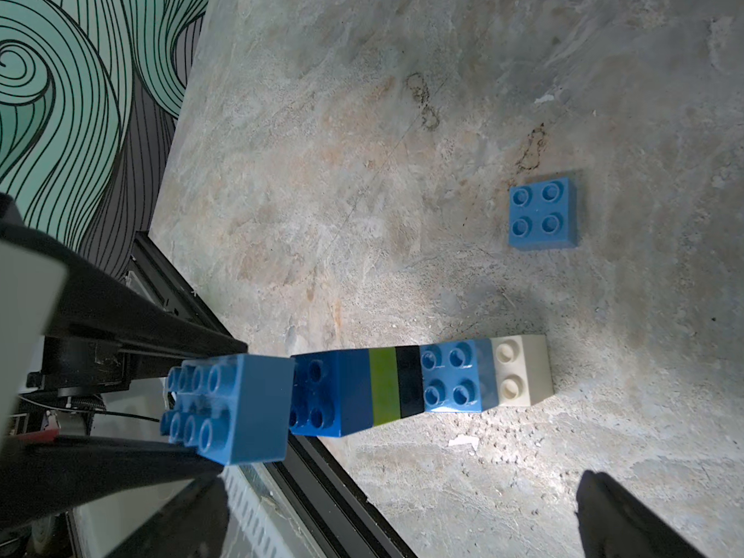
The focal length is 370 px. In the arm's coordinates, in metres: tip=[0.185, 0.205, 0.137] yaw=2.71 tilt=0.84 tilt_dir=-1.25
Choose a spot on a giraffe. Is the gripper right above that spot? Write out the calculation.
Giraffe: at (408, 382)
Going straight down, the gripper lands at: (547, 405)
Gap right in the picture ≈ -0.046 m
Gap up in the picture ≈ 0.014 m
Picture right, in the arm's axes = (cos(yaw), sin(yaw)) = (cos(2.71), sin(2.71)) = (-0.908, 0.418)
Picture up, in the arm's axes = (-sin(yaw), cos(yaw)) = (-0.418, -0.908)
Move = gap right × picture right + gap up × picture up = -0.046 × (-0.908, 0.418) + 0.014 × (-0.418, -0.908) = (0.036, -0.032) m
Goal = tip + move = (0.185, 0.205) + (0.036, -0.032) = (0.221, 0.173) m
Length of the move = √(0.036² + (-0.032)²) = 0.048 m
Lined up (within 0.02 m)? 0.048 ≥ 0.02, so no
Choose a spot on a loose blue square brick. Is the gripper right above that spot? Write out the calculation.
Loose blue square brick: at (542, 213)
Going straight down, the gripper lands at: (547, 405)
Gap right in the picture ≈ 0.007 m
Gap up in the picture ≈ 0.096 m
Picture right, in the arm's axes = (cos(yaw), sin(yaw)) = (cos(2.71), sin(2.71)) = (-0.908, 0.418)
Picture up, in the arm's axes = (-sin(yaw), cos(yaw)) = (-0.418, -0.908)
Move = gap right × picture right + gap up × picture up = 0.007 × (-0.908, 0.418) + 0.096 × (-0.418, -0.908) = (-0.046, -0.084) m
Goal = tip + move = (0.185, 0.205) + (-0.046, -0.084) = (0.139, 0.121) m
Length of the move = √((-0.046)² + (-0.084)²) = 0.096 m
Lined up (within 0.02 m)? 0.096 ≥ 0.02, so no
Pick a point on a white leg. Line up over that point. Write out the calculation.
White leg: at (519, 370)
Going straight down, the gripper lands at: (547, 405)
Gap right in the picture ≈ -0.002 m
Gap up in the picture ≈ 0.020 m
Picture right, in the arm's axes = (cos(yaw), sin(yaw)) = (cos(2.71), sin(2.71)) = (-0.908, 0.418)
Picture up, in the arm's axes = (-sin(yaw), cos(yaw)) = (-0.418, -0.908)
Move = gap right × picture right + gap up × picture up = -0.002 × (-0.908, 0.418) + 0.020 × (-0.418, -0.908) = (-0.007, -0.019) m
Goal = tip + move = (0.185, 0.205) + (-0.007, -0.019) = (0.178, 0.186) m
Length of the move = √((-0.007)² + (-0.019)²) = 0.02025 m
Lined up before the move (within 0.02 m)? 0.02025 ≥ 0.02, so no
